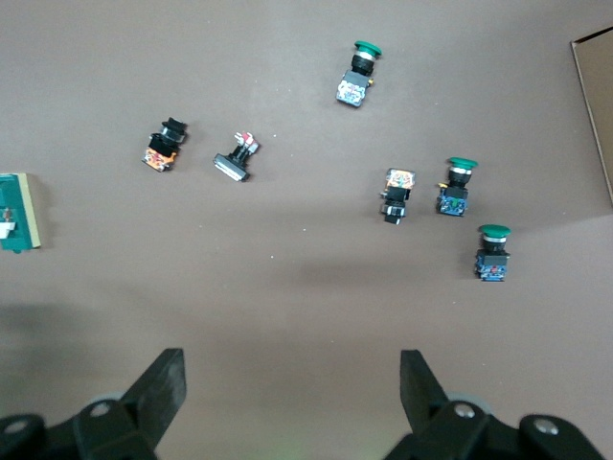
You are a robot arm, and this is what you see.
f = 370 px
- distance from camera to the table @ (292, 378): 62.3 cm
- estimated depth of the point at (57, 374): 66.3 cm
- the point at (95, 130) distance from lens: 55.7 cm
